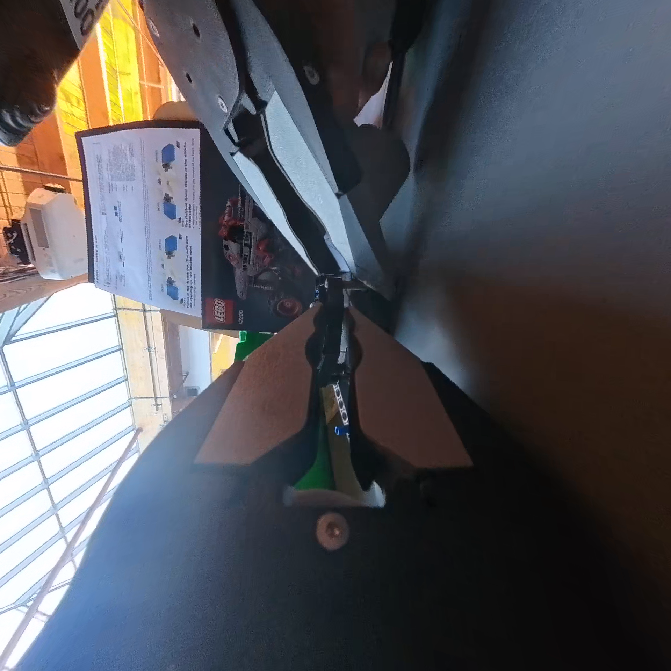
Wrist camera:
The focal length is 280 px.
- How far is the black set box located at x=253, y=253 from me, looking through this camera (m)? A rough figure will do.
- 0.31 meters
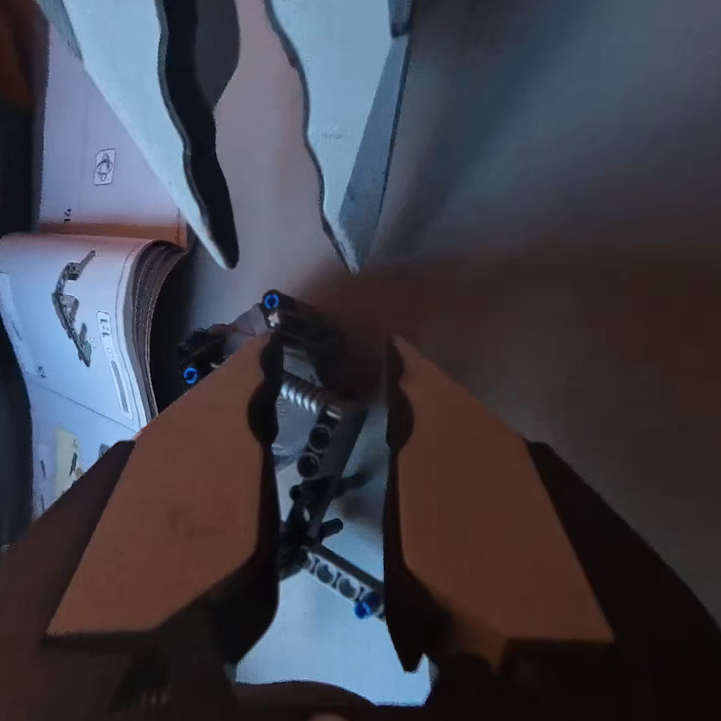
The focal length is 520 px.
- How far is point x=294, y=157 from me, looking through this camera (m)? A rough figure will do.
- 0.19 meters
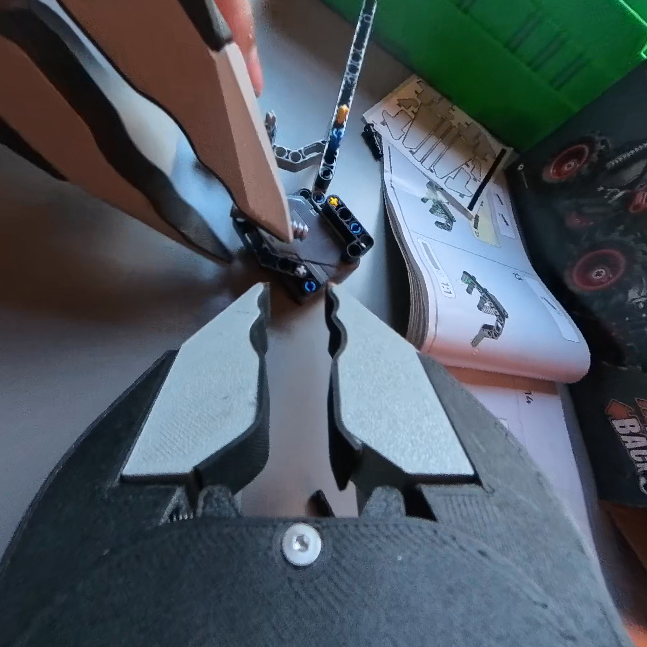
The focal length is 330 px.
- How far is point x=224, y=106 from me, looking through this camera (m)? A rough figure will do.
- 0.09 meters
